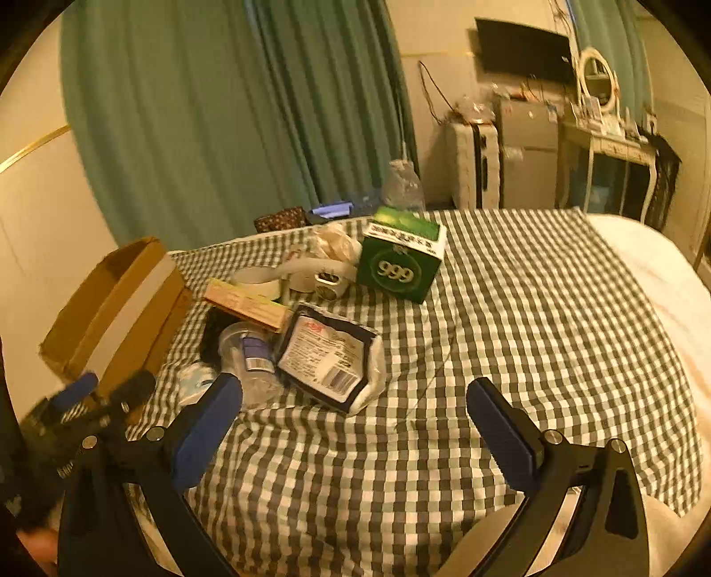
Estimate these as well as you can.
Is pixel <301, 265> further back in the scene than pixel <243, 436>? yes
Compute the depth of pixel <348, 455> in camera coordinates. 21.4 centimetres
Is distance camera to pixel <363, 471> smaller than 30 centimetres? yes
